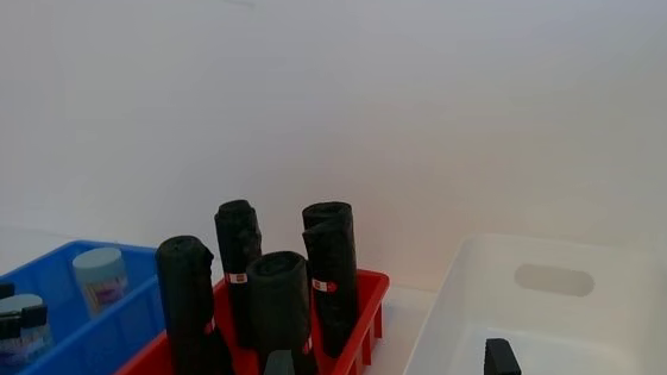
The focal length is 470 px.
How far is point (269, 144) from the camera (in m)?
0.604
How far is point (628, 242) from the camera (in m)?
0.522
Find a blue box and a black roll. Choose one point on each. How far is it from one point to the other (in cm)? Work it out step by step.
Blue box: pixel (90, 349), depth ~ 43.2 cm
Black roll: pixel (202, 362), depth ~ 39.4 cm
Gap across the image ~ 11.9 cm
Depth gap = 43.2 - 39.4 = 3.8 cm
Straight-line distance = sqrt(gap across the image**2 + depth gap**2) = sqrt(11.9**2 + 3.8**2) = 12.5 cm
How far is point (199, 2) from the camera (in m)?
0.561
